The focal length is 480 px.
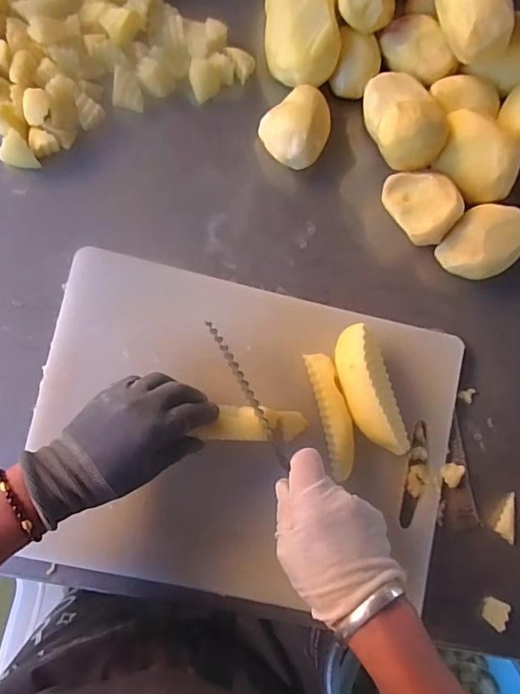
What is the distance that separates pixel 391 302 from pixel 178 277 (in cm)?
20.9

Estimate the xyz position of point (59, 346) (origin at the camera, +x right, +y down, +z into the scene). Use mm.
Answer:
(-180, 0, 419)

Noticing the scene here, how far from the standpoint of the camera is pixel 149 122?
1.626ft

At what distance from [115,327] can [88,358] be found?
0.118 feet

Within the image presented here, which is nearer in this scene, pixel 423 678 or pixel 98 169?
pixel 423 678

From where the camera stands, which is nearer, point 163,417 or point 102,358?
point 163,417

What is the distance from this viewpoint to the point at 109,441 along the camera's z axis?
0.332m

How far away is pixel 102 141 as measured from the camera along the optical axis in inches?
19.00

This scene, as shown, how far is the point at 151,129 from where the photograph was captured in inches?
19.50

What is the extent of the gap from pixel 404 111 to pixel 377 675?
0.454 meters

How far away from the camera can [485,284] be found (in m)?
0.513

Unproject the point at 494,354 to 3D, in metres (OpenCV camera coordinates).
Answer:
(0.234, 0.010, 0.508)

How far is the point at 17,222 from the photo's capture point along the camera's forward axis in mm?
444

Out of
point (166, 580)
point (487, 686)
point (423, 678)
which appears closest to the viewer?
point (423, 678)

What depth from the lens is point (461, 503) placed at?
46.6cm

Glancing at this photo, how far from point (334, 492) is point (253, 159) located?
1.105 feet

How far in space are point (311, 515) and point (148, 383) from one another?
15.9 cm

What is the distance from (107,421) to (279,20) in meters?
0.419

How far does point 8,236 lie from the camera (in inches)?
17.25

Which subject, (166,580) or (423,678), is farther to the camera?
(166,580)

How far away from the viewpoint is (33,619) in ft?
1.655

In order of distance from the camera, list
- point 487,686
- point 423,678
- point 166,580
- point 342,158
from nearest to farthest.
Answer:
point 423,678, point 166,580, point 342,158, point 487,686

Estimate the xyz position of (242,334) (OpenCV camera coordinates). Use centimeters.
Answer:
(-1.8, -1.0, 45.1)
